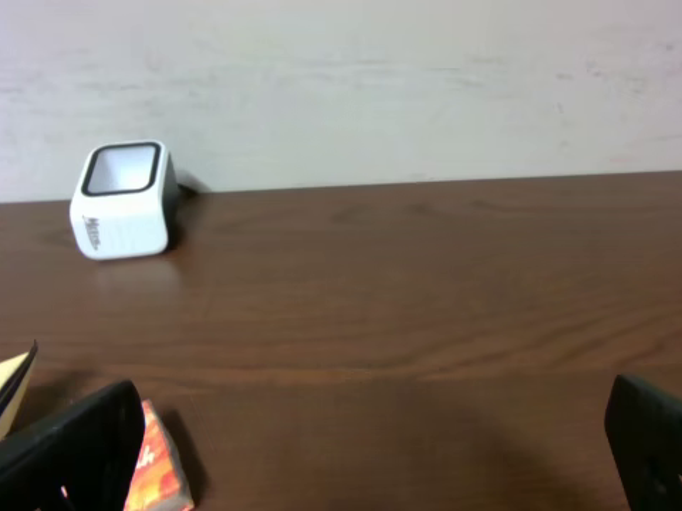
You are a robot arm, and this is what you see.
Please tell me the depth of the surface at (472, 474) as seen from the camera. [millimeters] The camera is 247 mm from the surface at (472, 474).
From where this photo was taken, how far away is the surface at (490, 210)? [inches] It's roughly 20.4 in from the lens.
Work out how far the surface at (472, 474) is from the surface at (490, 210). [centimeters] 33.6 cm
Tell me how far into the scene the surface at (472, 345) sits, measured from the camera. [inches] It's about 13.1 in away.
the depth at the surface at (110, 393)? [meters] Around 0.090 m.
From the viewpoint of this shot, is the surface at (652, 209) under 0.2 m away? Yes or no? no
